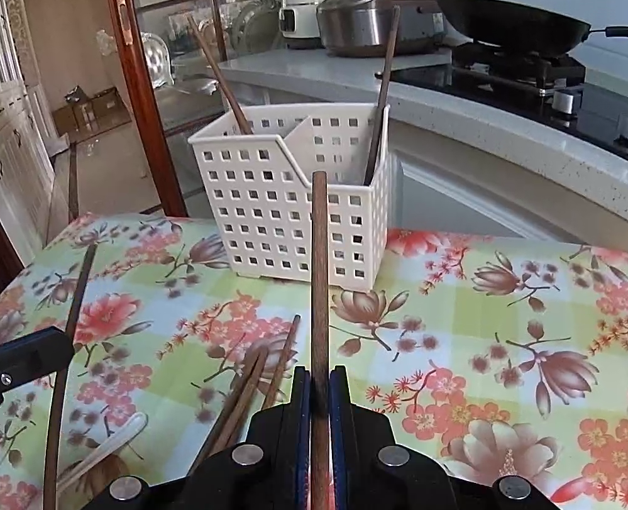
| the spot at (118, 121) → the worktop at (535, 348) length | 550 centimetres. |
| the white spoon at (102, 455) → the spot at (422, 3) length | 106 centimetres. |
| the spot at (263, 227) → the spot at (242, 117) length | 11 centimetres. |
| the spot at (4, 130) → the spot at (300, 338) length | 235 centimetres. |
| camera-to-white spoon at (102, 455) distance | 23 centimetres. |
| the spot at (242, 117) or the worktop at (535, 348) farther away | The spot at (242, 117). |
